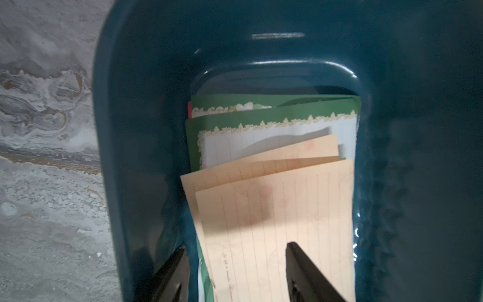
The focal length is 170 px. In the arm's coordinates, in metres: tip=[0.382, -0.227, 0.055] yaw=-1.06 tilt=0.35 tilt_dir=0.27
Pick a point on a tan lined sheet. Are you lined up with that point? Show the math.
Tan lined sheet: at (300, 154)
Where the gripper would land: (235, 232)
Gap right in the picture ~ 0.043 m
Gap up in the picture ~ 0.048 m
Picture right, in the arm's axes = (cos(yaw), sin(yaw)) = (cos(-1.06), sin(-1.06)) = (0.489, -0.872)
Picture up, in the arm's axes = (-sin(yaw), cos(yaw)) = (0.872, 0.489)
Move = gap right * picture right + gap up * picture up = 0.043 * (0.489, -0.872) + 0.048 * (0.872, 0.489) = (0.063, -0.014) m
Target = tip + move = (0.382, -0.227) + (0.063, -0.014) = (0.445, -0.241) m
Distance to move = sqrt(0.063**2 + (-0.014)**2) = 0.065 m
Lined up (within 0.02 m)? 0.065 >= 0.02, so no
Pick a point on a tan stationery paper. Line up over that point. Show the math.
Tan stationery paper: at (264, 212)
Where the gripper would land: (235, 232)
Gap right in the picture ~ 0.019 m
Gap up in the picture ~ 0.012 m
Picture right, in the arm's axes = (cos(yaw), sin(yaw)) = (cos(-1.06), sin(-1.06)) = (0.489, -0.872)
Picture up, in the arm's axes = (-sin(yaw), cos(yaw)) = (0.872, 0.489)
Move = gap right * picture right + gap up * picture up = 0.019 * (0.489, -0.872) + 0.012 * (0.872, 0.489) = (0.020, -0.011) m
Target = tip + move = (0.382, -0.227) + (0.020, -0.011) = (0.402, -0.238) m
Distance to move = sqrt(0.020**2 + (-0.011)**2) = 0.023 m
Already lined up (within 0.02 m)? 0.023 >= 0.02, so no
